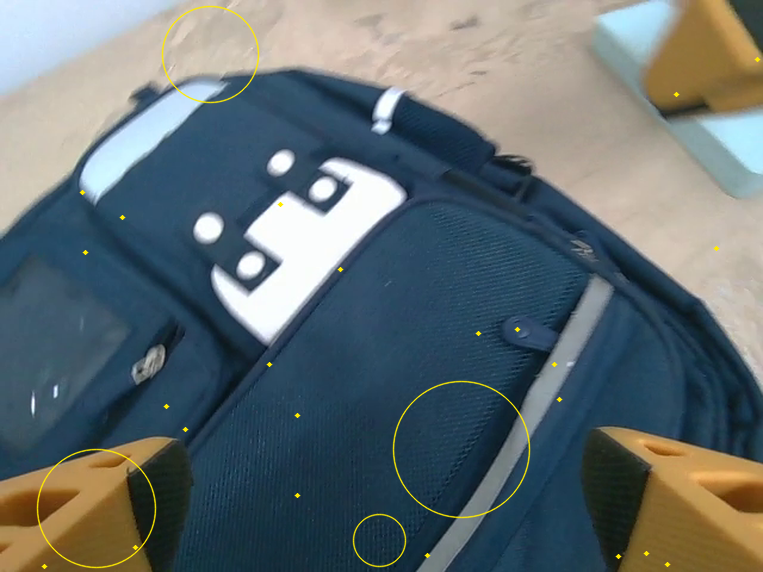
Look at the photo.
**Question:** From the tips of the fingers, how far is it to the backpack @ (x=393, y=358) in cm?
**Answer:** The backpack @ (x=393, y=358) is 11.6cm away.

